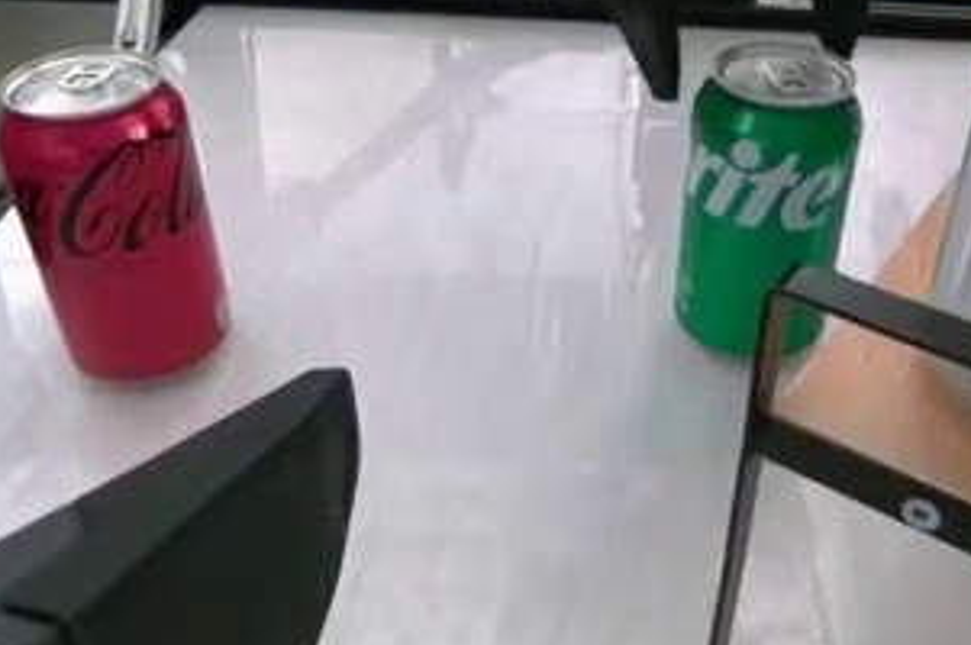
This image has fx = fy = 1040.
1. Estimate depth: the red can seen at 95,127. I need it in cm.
36.5 cm
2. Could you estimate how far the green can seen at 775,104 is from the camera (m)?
0.377 m
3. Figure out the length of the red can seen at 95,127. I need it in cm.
12.9 cm
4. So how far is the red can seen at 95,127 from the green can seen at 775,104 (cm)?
24.2 cm
